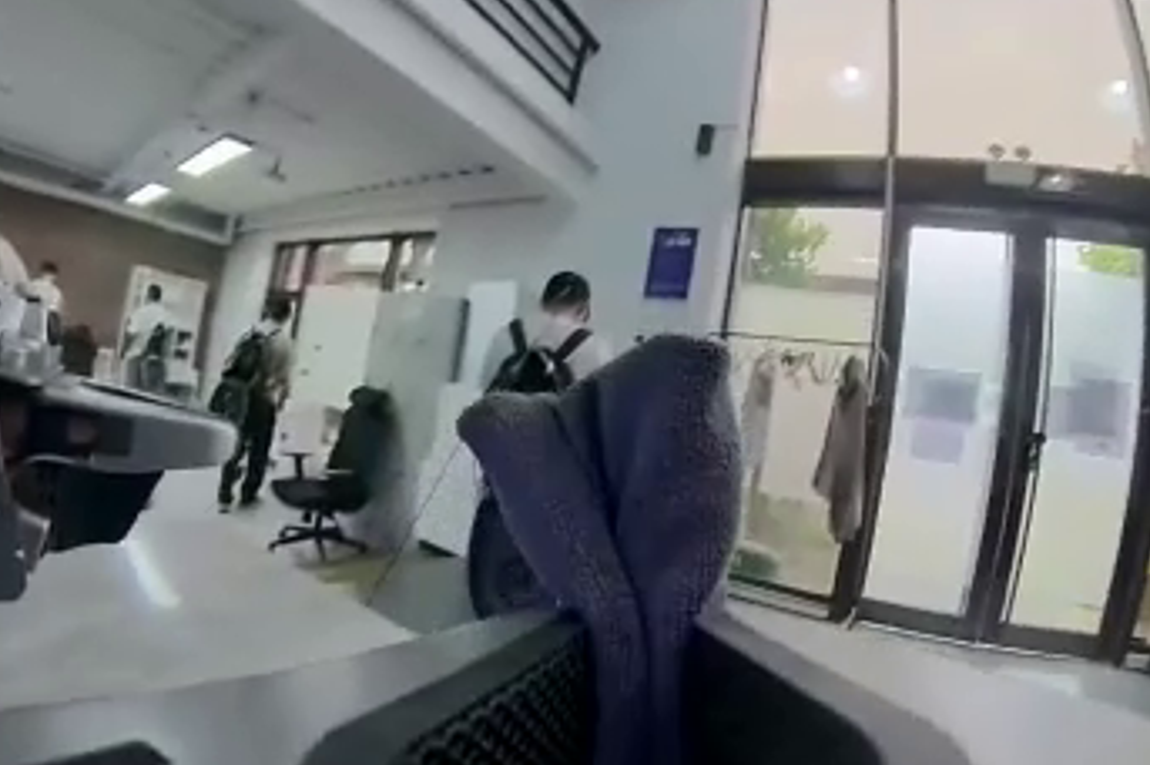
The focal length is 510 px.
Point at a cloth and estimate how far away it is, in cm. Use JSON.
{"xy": [836, 478], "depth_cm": 218.6}
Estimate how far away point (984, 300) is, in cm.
248.5
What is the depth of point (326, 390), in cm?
416.9
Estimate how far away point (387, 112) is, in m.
2.81
